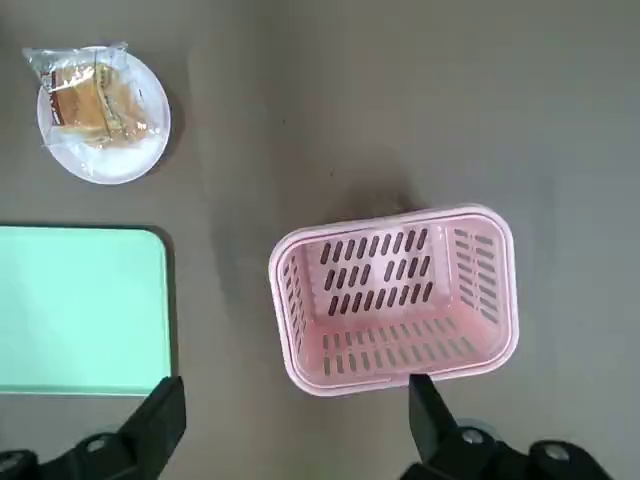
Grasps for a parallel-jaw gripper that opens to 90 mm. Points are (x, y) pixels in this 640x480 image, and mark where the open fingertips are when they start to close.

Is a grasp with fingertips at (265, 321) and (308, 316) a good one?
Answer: Yes

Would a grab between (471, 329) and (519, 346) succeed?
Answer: Yes

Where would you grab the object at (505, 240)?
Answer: [[377, 203], [384, 237]]

